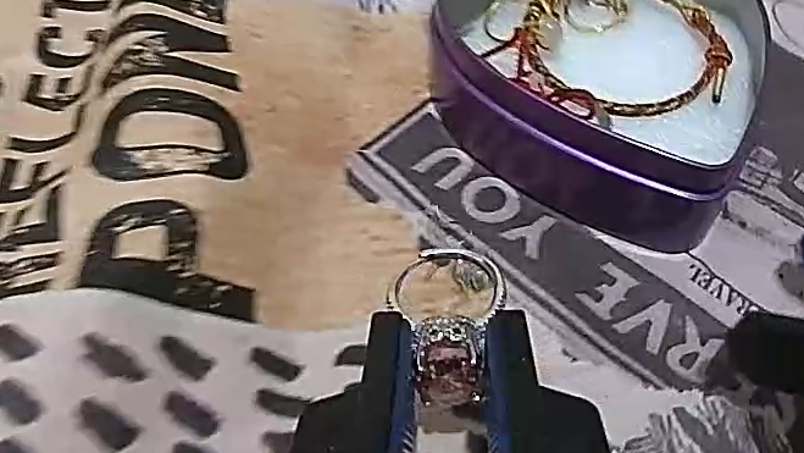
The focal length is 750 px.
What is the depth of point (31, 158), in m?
0.167
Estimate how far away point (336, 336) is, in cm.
16.1
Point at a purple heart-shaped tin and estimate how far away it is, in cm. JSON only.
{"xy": [575, 198], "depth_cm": 19.4}
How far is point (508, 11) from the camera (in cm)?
22.1
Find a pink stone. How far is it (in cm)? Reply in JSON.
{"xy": [449, 353], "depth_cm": 13.1}
